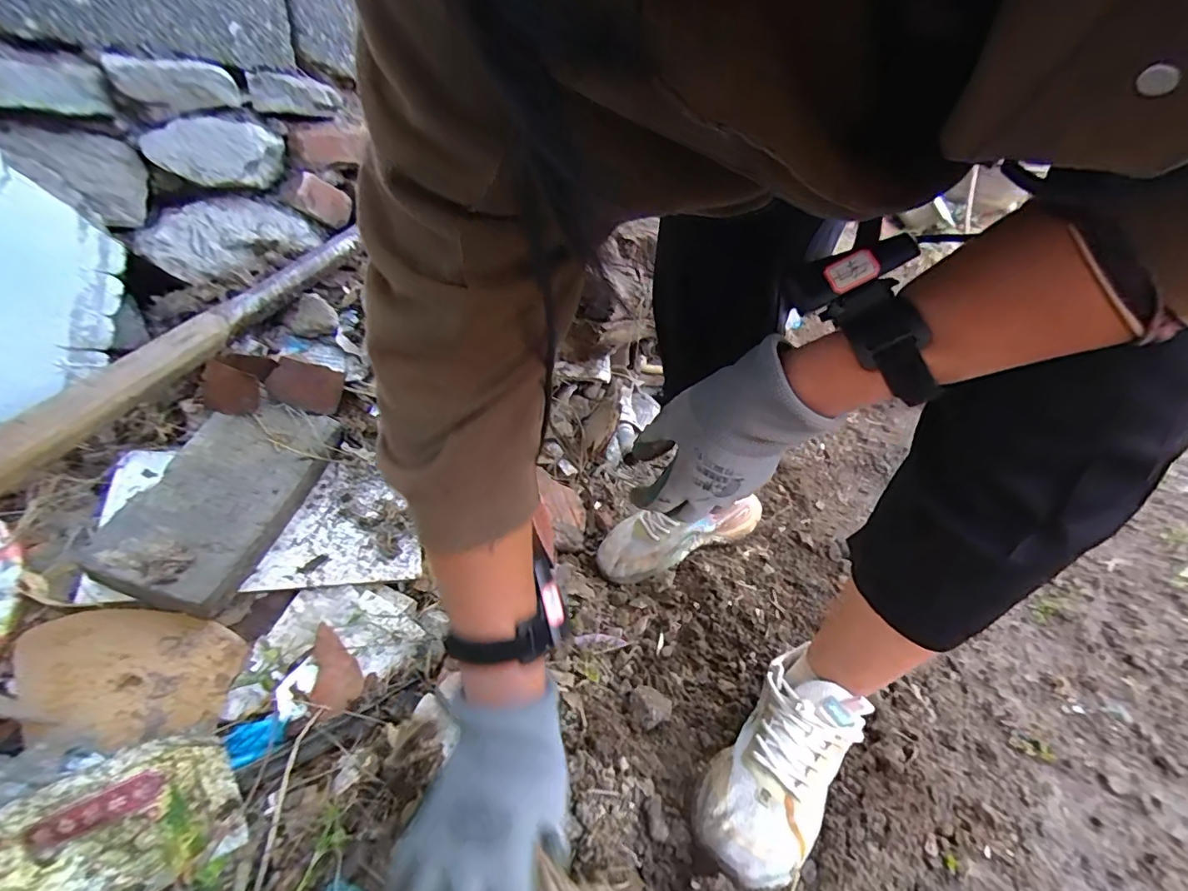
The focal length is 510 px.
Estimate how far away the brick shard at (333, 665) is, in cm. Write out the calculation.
Edges: (330, 626), (325, 719)
Actual span ≈ 9.2 cm
Span in the image = √((330 − 325)² + (719 − 626)²) = 93 px
Depth = focal length × actual span / span in the image = 510 × 9.2 / 93 = 50.5 cm
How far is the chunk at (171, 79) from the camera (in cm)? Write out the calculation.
Edges: (108, 79), (240, 90)
Actual span ≈ 17.0 cm
Span in the image = √((240 − 108)² + (90 − 79)²) = 132 px
Depth = focal length × actual span / span in the image = 510 × 17.0 / 132 = 65.7 cm
